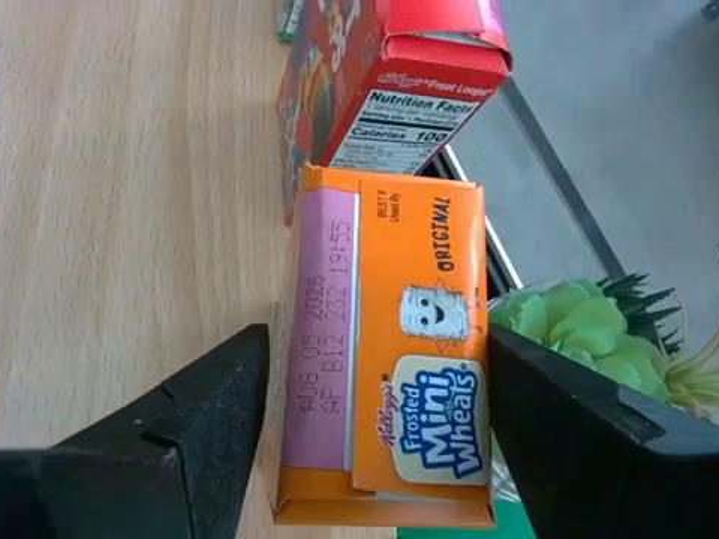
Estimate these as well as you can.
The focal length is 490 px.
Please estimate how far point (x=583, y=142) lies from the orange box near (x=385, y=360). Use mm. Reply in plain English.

Around 1883 mm.

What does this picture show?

A black gripper is around an orange Frosted Mini Wheats box above a wood-look surface, with a red Froot Loops box and a green succulent-like plant nearby.

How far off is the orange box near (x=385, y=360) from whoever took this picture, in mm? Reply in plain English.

95 mm from the camera.

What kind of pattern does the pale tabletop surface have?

It has a light wood-grain pattern with fine streaks.

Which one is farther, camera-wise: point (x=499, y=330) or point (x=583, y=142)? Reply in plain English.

The farther one is point (x=583, y=142).

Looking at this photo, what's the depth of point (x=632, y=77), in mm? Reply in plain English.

Roughly 1969 mm from the viewpoint.

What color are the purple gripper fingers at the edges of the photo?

They're black, not purple.

